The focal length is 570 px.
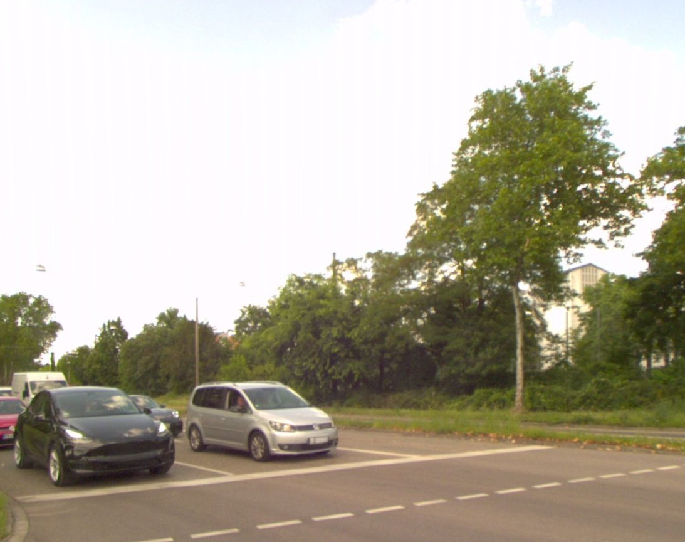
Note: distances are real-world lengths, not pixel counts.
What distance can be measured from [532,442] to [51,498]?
1023 cm

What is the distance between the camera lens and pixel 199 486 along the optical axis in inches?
357

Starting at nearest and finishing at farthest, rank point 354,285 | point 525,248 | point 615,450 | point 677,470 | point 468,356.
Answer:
1. point 677,470
2. point 615,450
3. point 525,248
4. point 468,356
5. point 354,285

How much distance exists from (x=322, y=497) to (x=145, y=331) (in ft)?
217

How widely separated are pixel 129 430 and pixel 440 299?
25.9m

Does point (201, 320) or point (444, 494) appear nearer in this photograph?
point (444, 494)

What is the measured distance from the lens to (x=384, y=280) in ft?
104

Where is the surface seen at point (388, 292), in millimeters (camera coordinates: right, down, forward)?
(2403, 1188, 30093)

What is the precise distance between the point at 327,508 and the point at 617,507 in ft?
12.2

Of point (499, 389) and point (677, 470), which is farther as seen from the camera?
point (499, 389)

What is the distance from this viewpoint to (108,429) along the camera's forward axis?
9.20m

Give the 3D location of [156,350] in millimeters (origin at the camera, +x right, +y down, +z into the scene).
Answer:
(-24226, 10301, 73361)

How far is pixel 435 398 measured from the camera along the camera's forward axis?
101ft

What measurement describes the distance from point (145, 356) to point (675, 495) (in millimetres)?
68523

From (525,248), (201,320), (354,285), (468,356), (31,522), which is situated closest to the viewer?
(31,522)

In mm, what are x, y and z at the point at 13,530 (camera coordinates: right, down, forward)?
(-4006, 3101, 6350)

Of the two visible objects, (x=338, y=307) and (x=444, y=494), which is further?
(x=338, y=307)

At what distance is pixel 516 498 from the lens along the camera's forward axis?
7.50 meters

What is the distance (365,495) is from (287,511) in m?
1.41

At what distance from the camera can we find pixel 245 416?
1146 cm

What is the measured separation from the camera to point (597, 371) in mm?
30526

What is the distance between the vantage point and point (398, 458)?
11458mm

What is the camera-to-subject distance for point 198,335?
63.4 meters
